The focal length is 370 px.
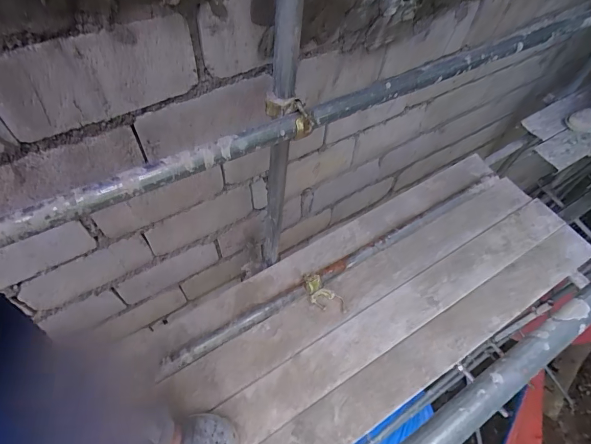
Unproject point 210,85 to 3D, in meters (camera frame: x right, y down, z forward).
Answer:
(-0.217, -0.350, 0.960)

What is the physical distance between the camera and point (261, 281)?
134.5 centimetres

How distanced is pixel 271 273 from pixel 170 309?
611mm

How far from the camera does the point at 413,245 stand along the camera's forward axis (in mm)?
1432

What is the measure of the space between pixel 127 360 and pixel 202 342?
0.906 ft

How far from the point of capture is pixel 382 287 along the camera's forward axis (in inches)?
53.88

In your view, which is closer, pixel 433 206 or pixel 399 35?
pixel 399 35

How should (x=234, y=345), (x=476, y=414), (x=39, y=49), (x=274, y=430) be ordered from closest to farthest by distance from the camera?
(x=476, y=414), (x=39, y=49), (x=274, y=430), (x=234, y=345)

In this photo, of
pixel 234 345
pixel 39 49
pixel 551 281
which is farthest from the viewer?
pixel 551 281

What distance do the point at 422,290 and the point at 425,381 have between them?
0.310m

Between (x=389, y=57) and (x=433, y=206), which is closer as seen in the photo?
(x=389, y=57)

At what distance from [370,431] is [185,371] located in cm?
59.7

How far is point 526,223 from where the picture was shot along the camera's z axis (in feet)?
5.093

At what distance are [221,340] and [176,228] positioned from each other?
0.414 meters

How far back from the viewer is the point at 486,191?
159.7cm

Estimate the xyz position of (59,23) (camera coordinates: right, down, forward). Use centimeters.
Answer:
(-42.5, -35.8, 67.4)

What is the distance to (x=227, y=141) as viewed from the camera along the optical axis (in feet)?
2.383

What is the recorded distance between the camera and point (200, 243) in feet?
4.851

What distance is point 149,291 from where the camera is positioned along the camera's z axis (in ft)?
5.004

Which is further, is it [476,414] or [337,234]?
[337,234]

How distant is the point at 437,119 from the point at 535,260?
0.776 meters

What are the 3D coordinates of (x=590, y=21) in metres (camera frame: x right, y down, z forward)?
(1.006, -0.682, 1.282)

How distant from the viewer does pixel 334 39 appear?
1063mm
